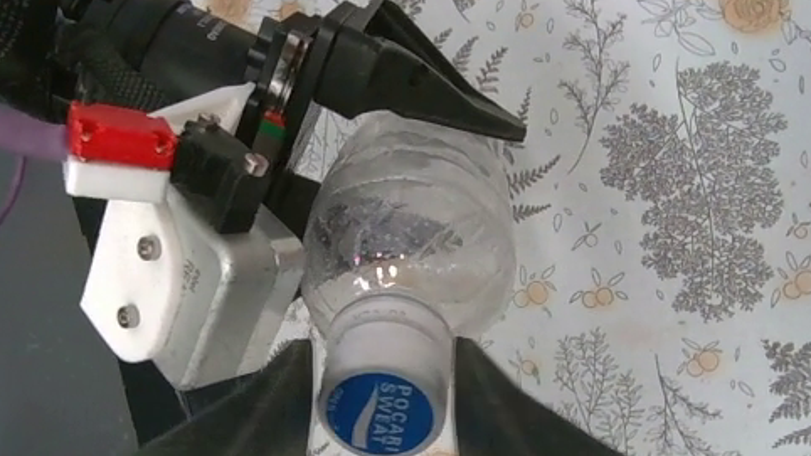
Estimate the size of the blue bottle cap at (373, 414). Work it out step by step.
Actual size ~ 2.4 cm
Opposite edges: (325, 414), (433, 414)
Size in the image = 433 - 325 = 108 px
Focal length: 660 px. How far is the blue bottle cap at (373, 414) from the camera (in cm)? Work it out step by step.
Depth = focal length * actual size / size in the image = 660 * 2.4 / 108 = 14.7 cm
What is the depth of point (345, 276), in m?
0.17
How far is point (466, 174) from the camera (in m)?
0.21
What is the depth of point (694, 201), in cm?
34.2
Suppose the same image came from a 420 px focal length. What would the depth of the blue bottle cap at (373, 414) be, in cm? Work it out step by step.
Depth = focal length * actual size / size in the image = 420 * 2.4 / 108 = 9.3 cm
